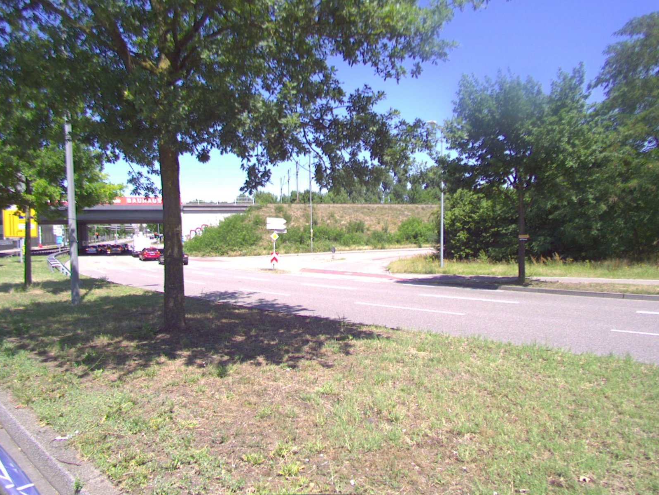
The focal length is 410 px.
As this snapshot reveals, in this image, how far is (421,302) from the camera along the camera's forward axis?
1186 centimetres

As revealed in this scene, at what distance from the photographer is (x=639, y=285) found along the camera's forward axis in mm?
14185

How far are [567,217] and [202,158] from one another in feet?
78.6

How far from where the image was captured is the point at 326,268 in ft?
103

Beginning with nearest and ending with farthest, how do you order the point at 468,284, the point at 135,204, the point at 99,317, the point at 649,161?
the point at 99,317, the point at 468,284, the point at 649,161, the point at 135,204

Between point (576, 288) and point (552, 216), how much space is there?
10.6 m

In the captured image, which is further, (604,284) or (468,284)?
(468,284)

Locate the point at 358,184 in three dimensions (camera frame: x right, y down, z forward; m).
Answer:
(0.43, -0.91, 6.10)

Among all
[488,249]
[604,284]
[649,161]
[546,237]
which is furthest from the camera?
[488,249]

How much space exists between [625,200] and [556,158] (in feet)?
36.0

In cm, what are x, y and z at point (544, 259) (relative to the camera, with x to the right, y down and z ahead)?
(1286, 70, 2502)

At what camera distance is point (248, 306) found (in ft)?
36.5

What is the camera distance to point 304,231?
178ft

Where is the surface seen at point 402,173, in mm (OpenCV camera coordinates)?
(935, -921, 5294)

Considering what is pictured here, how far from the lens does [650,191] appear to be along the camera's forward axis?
19067 mm

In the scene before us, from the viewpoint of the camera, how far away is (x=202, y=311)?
9084 millimetres

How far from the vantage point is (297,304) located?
11.6 m

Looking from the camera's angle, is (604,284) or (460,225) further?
(460,225)

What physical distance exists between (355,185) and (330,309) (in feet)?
14.9

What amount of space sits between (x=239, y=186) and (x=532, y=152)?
1306cm

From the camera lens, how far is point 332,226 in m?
57.6

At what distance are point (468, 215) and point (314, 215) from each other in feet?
110

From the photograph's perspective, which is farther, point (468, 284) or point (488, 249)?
point (488, 249)
